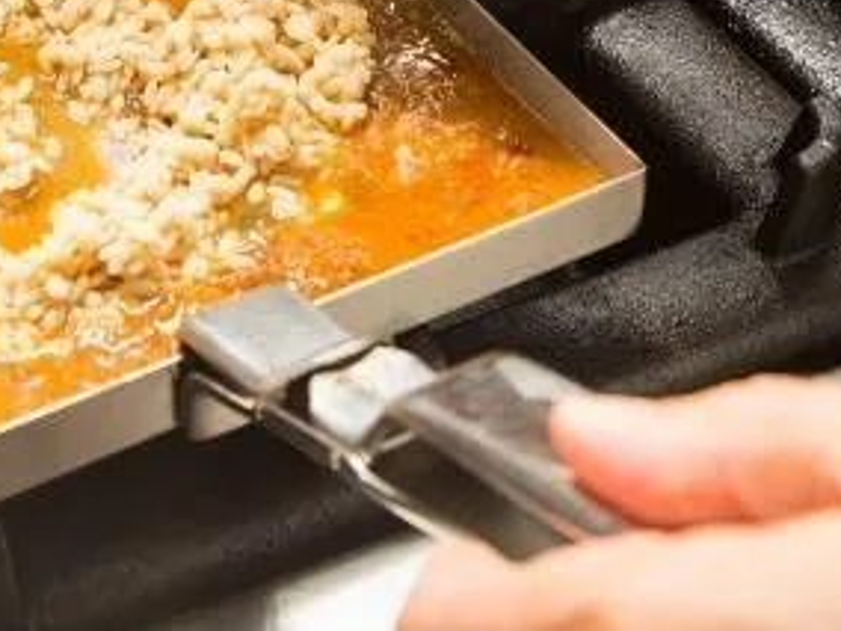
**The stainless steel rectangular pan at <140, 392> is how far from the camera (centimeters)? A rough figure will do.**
84 cm

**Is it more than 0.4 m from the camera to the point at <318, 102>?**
yes

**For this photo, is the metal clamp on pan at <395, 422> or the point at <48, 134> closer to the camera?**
the metal clamp on pan at <395, 422>

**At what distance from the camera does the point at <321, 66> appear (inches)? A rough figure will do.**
38 in

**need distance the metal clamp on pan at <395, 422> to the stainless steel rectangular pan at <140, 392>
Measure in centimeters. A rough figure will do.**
11 cm

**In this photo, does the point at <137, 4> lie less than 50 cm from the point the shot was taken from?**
no

